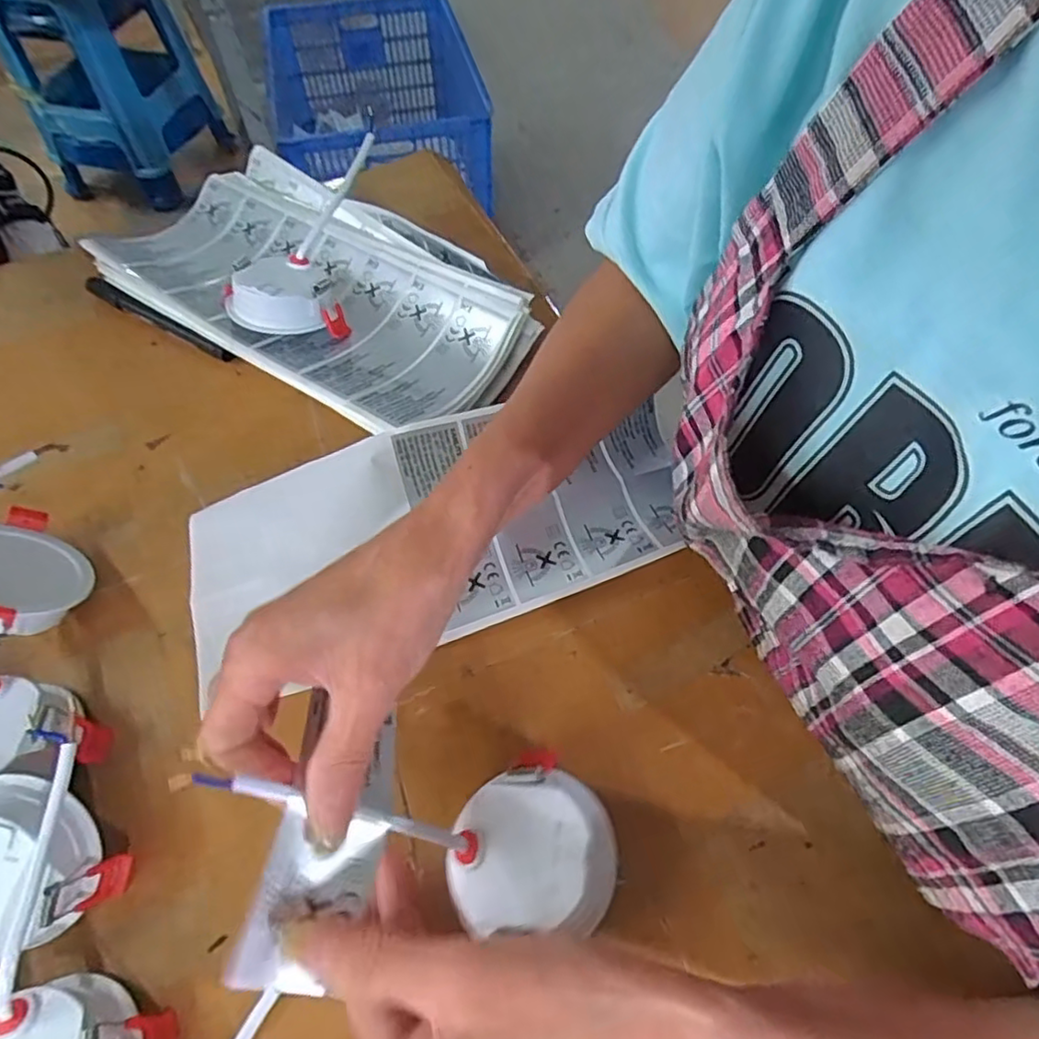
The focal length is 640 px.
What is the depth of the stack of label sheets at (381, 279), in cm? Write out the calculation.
Edge pixels: (81, 241), (541, 331)
Actual size ≈ 33.7 cm
Apparent size = √((541 − 81)² + (331 − 241)²) = 469 px
Distance from the camera = focal length × actual size ÷ apparent size = 640 × 33.7 ÷ 469 = 46.0 cm
